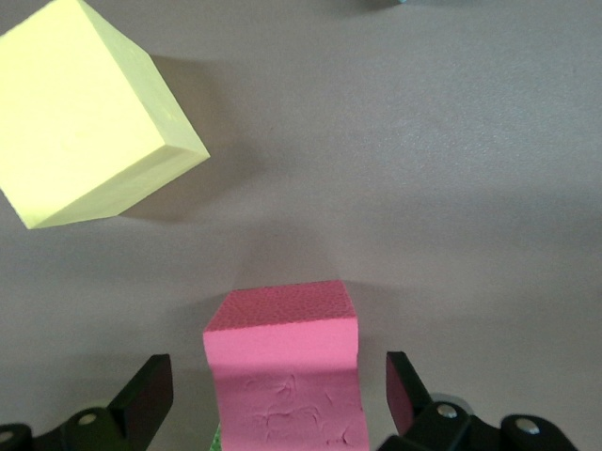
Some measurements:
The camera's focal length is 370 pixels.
Prompt: If you cut out the red block seen at (287, 367) and the loose yellow block seen at (88, 116) and pasted them in a row keeping their left-to-right order, which would be leftmost, the loose yellow block seen at (88, 116) or the red block seen at (287, 367)?
Response: The loose yellow block.

Prompt: To make the red block seen at (287, 367)'s bounding box enclose the loose yellow block seen at (88, 116) as well, do you extend it on the right or left side?
Response: Left.

